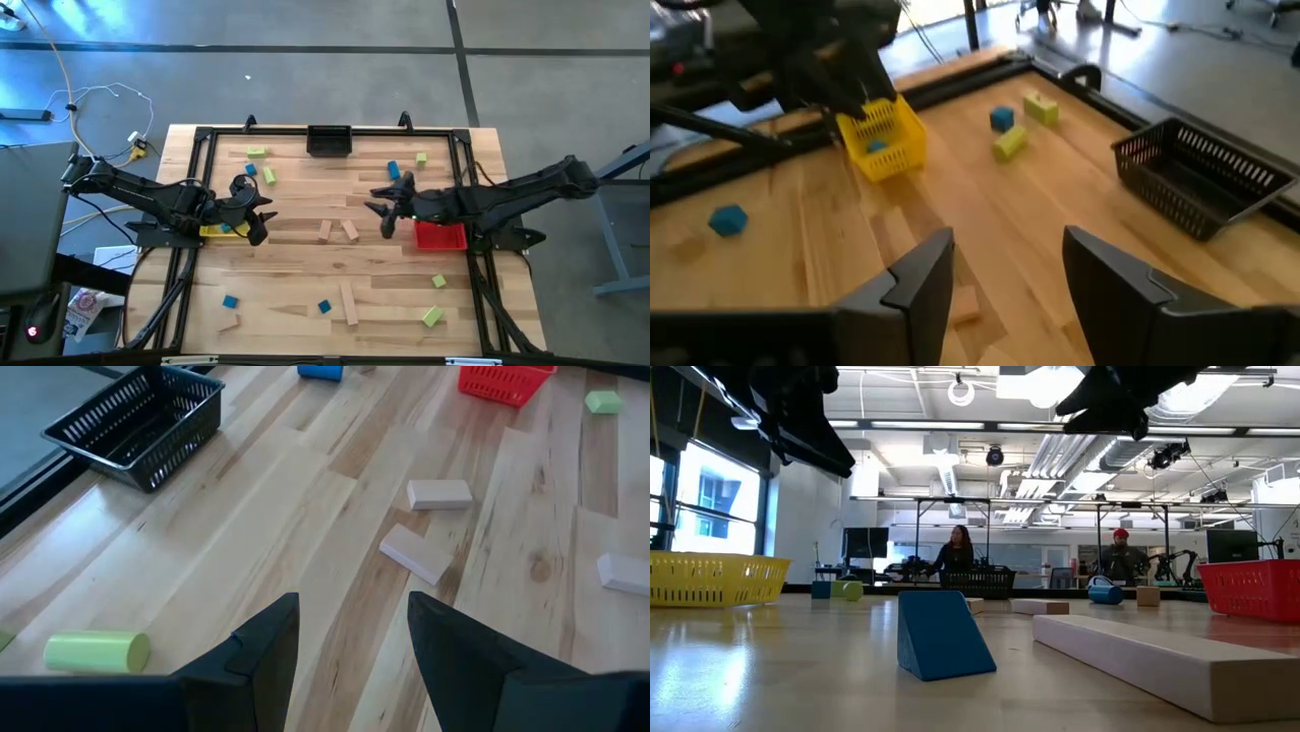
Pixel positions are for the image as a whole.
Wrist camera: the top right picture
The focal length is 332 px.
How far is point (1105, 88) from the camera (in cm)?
233.7
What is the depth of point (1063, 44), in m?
2.950
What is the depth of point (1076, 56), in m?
2.766
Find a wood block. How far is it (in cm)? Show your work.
Pixel: (966, 303)
Edges: (957, 287), (966, 321)
Size in the image = sqrt((966 - 957)**2 + (321 - 287)**2) = 35 px
Physical size ~ 3.5 cm
Depth = focal length * physical size / size in the image = 332 * 3.5 / 35 = 33.2 cm
